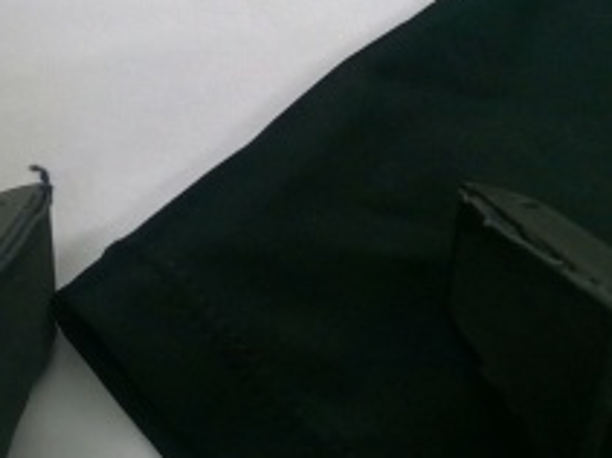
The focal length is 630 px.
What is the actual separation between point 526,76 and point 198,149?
6.1 centimetres

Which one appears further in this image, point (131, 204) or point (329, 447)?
point (131, 204)

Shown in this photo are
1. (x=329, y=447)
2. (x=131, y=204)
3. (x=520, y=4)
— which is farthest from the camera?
(x=520, y=4)

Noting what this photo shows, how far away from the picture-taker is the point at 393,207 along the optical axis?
10.1 cm

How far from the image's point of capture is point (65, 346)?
0.288 ft

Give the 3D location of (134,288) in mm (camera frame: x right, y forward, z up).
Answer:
(-24, 86, -8)

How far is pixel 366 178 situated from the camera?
10.2 centimetres

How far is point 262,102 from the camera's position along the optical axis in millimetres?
126

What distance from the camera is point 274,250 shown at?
0.091 meters

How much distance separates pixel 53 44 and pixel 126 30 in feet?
0.051

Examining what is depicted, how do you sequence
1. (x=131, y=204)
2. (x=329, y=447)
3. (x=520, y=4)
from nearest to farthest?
(x=329, y=447)
(x=131, y=204)
(x=520, y=4)

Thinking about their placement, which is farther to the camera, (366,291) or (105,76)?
(105,76)

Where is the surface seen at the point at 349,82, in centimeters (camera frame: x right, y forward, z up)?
(0.7, 10.8, 2.5)

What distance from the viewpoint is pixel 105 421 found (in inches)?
3.68

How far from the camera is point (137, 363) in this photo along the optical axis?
0.083 m

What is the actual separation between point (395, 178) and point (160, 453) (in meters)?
0.055

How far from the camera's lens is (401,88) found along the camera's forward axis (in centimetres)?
11.1

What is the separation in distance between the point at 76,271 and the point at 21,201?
2.1 cm

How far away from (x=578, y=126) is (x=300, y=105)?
4.8 centimetres

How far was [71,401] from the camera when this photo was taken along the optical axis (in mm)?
94

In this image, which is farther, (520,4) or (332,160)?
(520,4)

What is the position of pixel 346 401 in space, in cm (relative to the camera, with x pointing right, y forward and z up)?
(0.5, 8.6, -2.2)

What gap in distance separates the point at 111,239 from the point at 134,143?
21 mm
